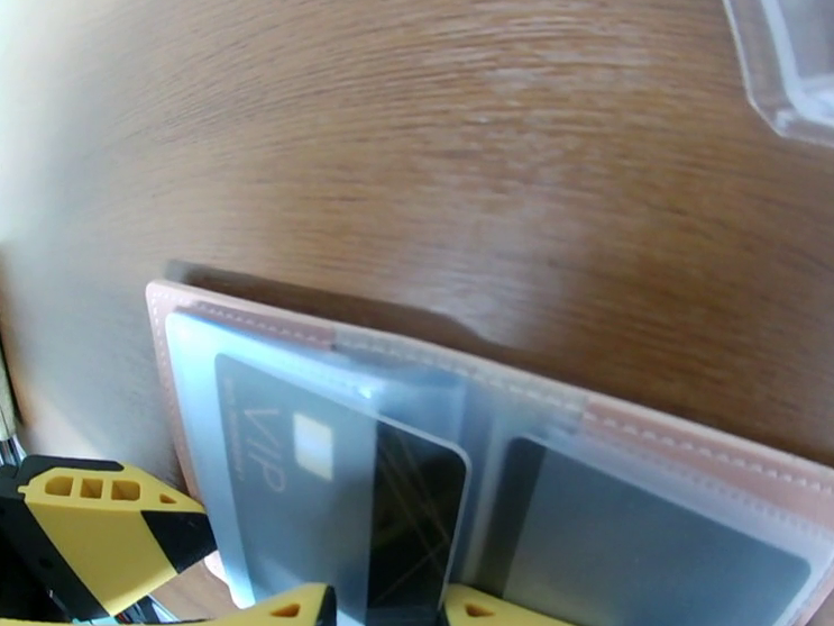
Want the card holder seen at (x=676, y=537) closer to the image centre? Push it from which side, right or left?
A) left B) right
B
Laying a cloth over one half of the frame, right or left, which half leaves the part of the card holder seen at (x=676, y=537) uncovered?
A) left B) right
A
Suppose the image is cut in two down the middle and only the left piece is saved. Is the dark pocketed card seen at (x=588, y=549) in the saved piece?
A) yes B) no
B
